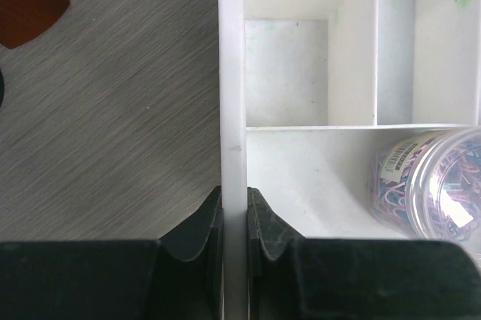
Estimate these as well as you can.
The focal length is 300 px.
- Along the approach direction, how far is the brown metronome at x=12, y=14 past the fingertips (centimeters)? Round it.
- 23 centimeters
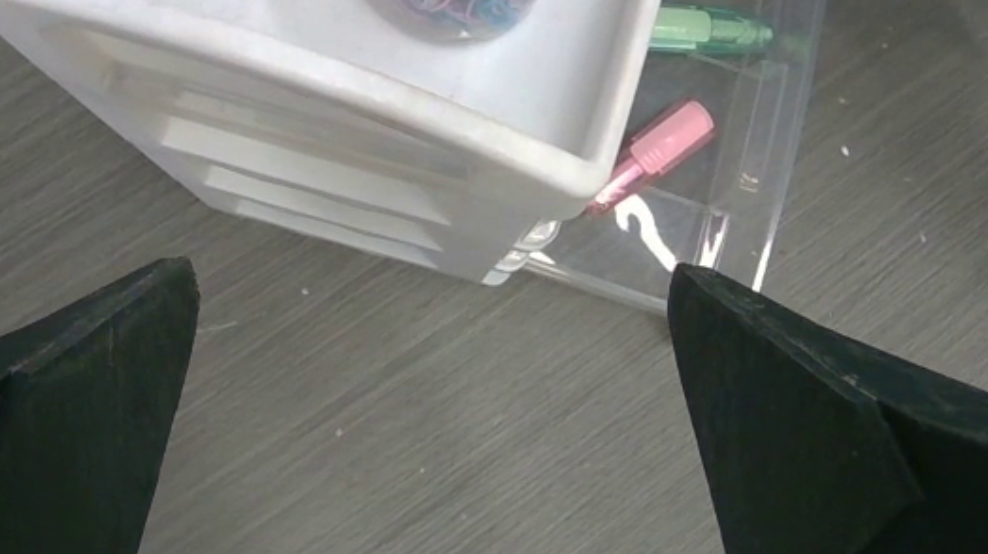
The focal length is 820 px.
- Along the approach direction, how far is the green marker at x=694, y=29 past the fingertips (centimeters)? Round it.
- 26 centimeters
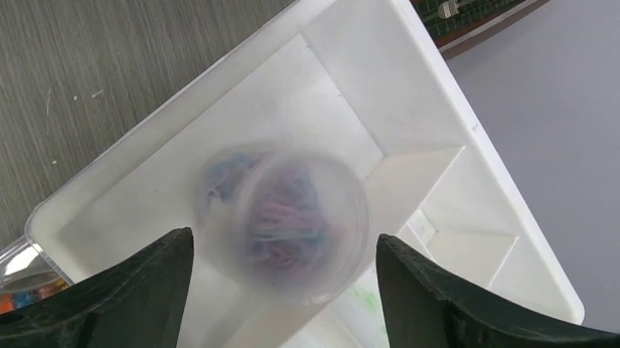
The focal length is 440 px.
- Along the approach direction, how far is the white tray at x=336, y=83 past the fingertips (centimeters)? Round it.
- 11 centimeters
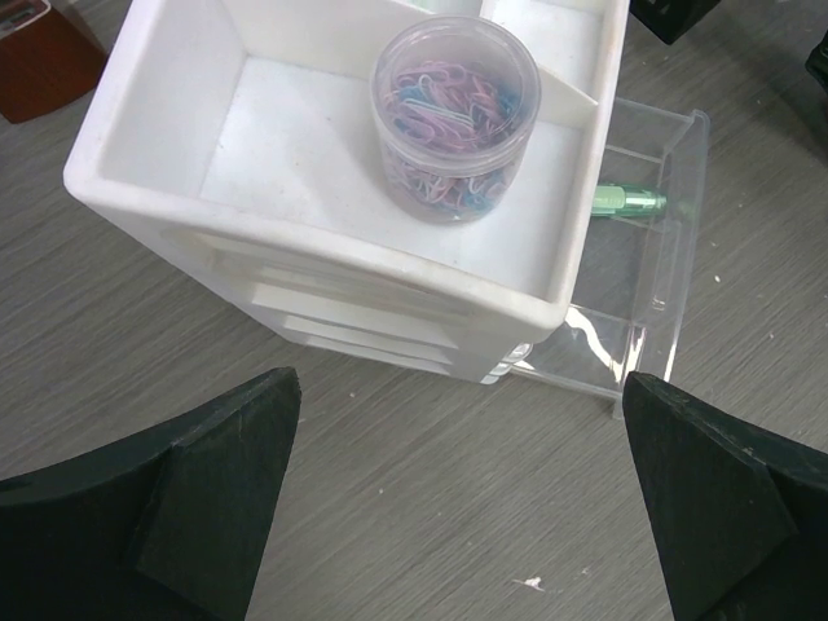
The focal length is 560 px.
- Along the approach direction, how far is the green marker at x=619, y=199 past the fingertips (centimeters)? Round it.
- 27 centimeters
